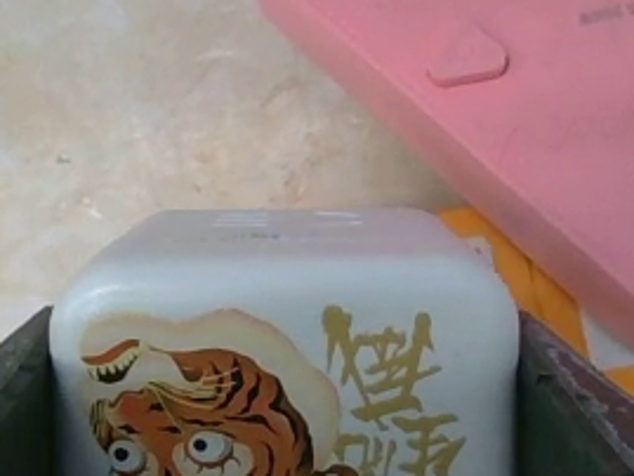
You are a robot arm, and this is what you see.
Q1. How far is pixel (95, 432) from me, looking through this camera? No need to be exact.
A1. 5 in

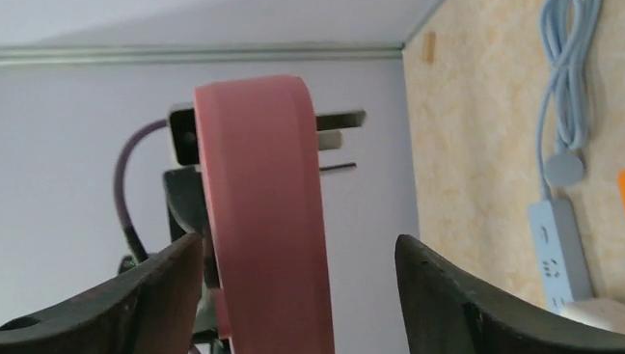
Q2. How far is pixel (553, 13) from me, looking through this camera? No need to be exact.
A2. 17 in

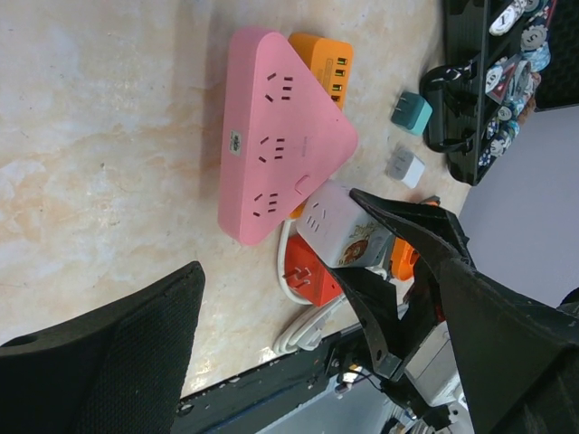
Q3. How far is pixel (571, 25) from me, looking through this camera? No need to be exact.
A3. 22 in

